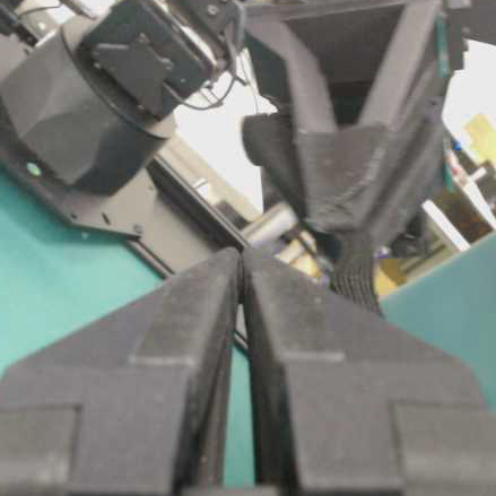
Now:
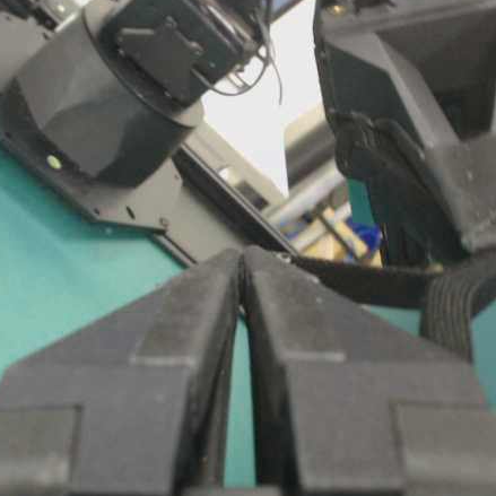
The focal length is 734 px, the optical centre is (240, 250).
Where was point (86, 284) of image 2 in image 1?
[63, 284]
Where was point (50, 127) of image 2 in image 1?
[30, 136]
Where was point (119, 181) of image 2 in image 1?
[95, 188]
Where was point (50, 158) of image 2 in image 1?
[30, 165]
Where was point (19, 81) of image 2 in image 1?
[1, 93]
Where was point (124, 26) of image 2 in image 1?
[100, 42]
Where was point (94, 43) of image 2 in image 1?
[71, 57]
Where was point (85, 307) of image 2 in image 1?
[62, 306]
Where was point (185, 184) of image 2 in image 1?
[159, 195]
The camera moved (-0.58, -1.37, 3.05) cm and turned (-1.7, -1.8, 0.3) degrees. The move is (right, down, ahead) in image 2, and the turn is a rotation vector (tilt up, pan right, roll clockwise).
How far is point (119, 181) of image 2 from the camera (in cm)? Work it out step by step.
Match in image 1: (95, 188)
Lens distortion: small
Without the rotation = (95, 188) rotated by (1.7, 1.8, -0.3) degrees = (118, 167)
Parallax in y = 167 - 181 = -14 px
Pixels from centre = 167 - 250 = -83 px
Depth = (focal length * move down - pixels from centre * move ahead) / parallax = (734 * (-1.37) - (-83) * 3.05) / (-14) = (-1005.58 - (-253.15)) / (-14) = -752.43 / (-14) = 53.7 cm
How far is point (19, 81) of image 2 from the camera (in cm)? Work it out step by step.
Match in image 1: (1, 93)
Lens distortion: small
Without the rotation = (1, 93) rotated by (1.7, 1.8, -0.3) degrees = (24, 73)
Parallax in y = 73 - 81 = -8 px, too small to triangulate
Depth: about 52.5 cm
